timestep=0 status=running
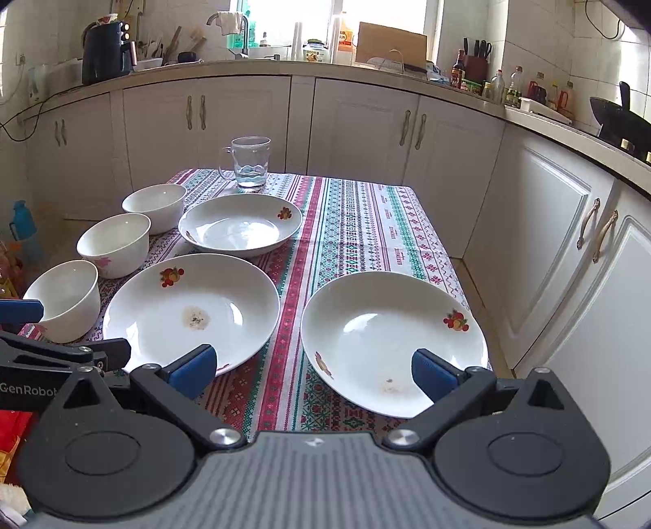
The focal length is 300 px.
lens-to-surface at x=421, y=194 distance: 114.7 centimeters
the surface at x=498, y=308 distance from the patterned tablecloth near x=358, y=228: 77.7 centimeters
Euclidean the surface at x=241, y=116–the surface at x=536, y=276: 116.0 centimeters
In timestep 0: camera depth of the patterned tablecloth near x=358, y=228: 49.2 centimeters
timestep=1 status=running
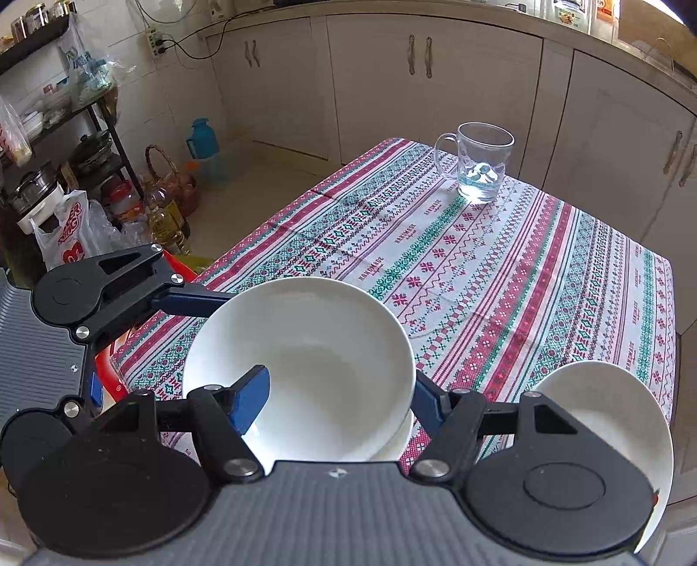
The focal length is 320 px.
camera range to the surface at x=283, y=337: 16.2 centimeters
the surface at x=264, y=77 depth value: 123.0 centimeters
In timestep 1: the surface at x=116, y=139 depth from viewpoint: 97.0 centimeters
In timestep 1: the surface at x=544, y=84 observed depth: 59.4 centimeters
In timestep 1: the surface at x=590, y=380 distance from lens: 20.9 centimeters
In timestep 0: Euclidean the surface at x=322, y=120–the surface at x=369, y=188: 54.3 centimeters
